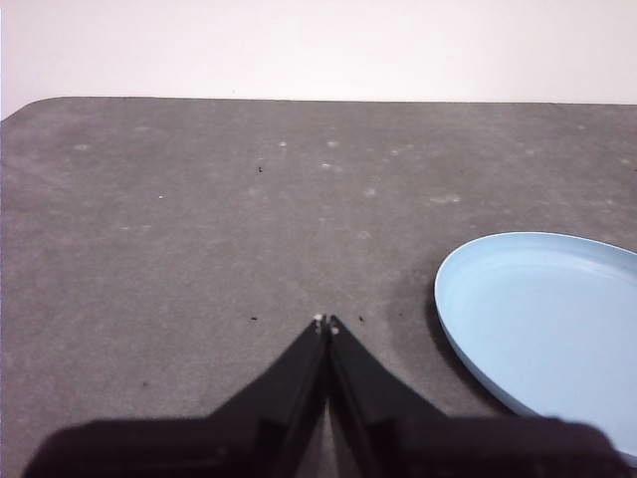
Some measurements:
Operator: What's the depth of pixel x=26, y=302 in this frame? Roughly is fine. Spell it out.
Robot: Thirty-one centimetres.
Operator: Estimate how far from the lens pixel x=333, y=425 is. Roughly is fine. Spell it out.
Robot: Eleven centimetres.
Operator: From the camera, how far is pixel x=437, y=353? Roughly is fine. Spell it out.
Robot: Twenty-nine centimetres.
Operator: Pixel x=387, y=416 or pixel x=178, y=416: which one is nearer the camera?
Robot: Pixel x=387, y=416.
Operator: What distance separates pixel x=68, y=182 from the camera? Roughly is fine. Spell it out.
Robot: Forty-six centimetres.
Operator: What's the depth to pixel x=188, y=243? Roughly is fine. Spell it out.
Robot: Thirty-eight centimetres.
